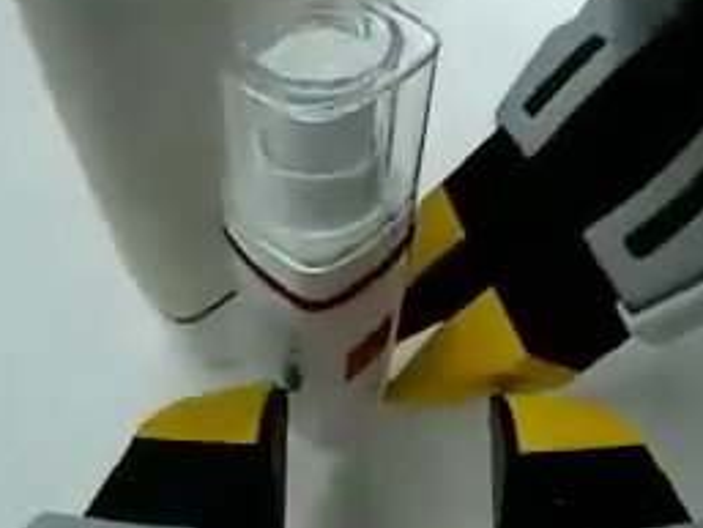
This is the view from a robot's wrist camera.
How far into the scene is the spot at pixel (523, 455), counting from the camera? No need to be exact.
9 cm

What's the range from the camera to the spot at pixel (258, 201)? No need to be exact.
9 cm

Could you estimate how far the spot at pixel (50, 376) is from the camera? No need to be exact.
17 cm

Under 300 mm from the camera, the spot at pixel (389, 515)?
yes

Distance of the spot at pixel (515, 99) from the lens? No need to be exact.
14 cm

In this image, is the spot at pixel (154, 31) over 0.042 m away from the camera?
yes

